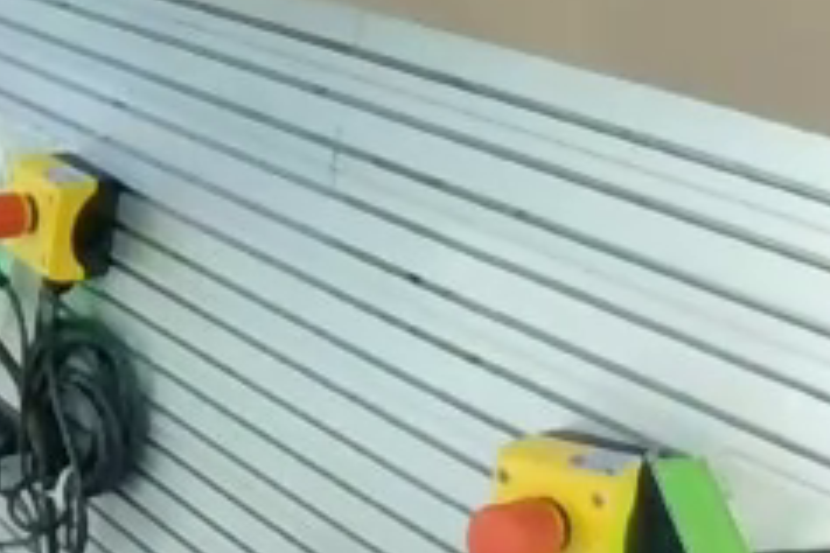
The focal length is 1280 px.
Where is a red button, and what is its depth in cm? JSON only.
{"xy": [520, 533], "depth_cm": 58.7}
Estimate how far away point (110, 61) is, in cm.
96.5
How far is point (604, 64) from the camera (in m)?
0.491
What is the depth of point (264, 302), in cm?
85.2
